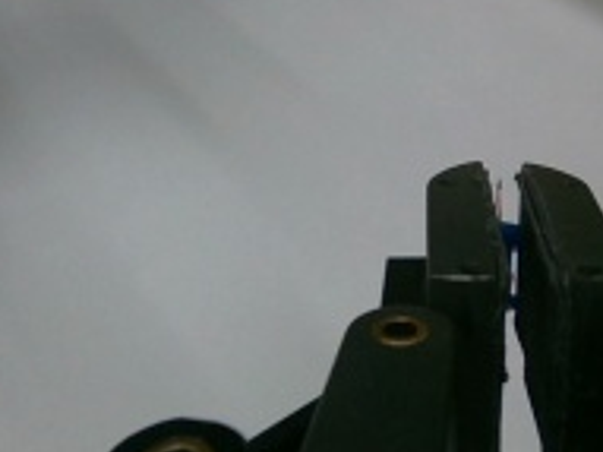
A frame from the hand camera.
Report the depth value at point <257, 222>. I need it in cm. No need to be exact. Approximately 24 cm.
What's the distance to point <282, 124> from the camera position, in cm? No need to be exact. Approximately 26 cm.
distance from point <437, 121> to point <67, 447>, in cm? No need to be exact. Approximately 15 cm.
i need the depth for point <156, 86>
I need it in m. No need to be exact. Approximately 0.28 m.
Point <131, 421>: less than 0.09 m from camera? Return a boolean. False
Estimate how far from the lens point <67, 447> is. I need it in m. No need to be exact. Approximately 0.21 m.
